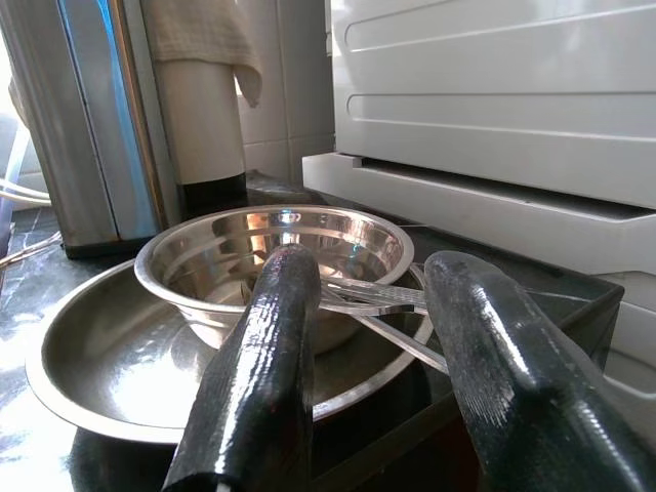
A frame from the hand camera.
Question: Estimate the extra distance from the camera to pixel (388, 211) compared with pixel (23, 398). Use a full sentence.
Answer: How much farther pixel (388, 211) is than pixel (23, 398) from the camera: 323 millimeters.

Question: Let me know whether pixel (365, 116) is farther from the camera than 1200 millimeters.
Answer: no

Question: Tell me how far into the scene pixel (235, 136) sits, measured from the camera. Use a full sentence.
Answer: As far as I can tell, pixel (235, 136) is 535 millimeters from the camera.

